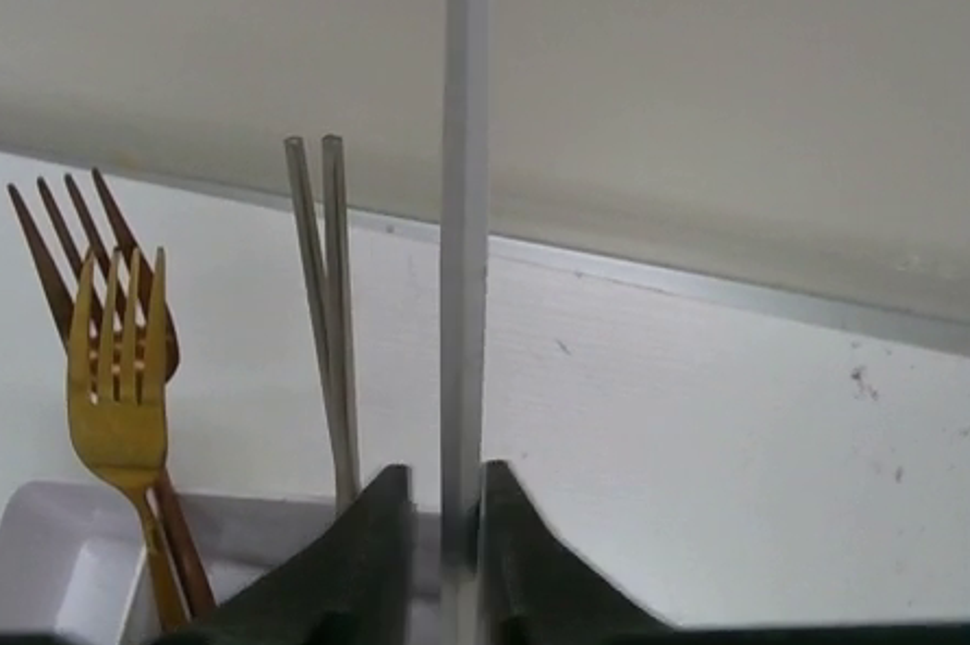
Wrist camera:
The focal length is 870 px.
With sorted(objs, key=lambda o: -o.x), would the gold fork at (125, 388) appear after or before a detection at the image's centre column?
after
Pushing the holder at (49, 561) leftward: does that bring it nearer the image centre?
no
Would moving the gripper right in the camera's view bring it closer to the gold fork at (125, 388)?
no
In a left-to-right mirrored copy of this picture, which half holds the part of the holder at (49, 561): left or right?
right
